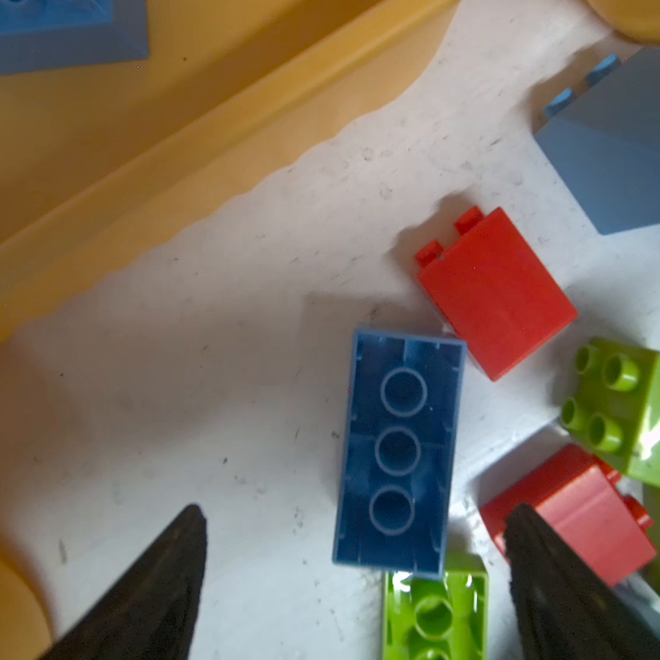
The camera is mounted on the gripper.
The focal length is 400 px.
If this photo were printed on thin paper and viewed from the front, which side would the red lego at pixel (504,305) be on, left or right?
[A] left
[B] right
[B] right
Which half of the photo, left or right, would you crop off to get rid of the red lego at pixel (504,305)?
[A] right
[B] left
[A] right
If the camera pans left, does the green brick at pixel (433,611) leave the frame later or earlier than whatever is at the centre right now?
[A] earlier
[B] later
[A] earlier
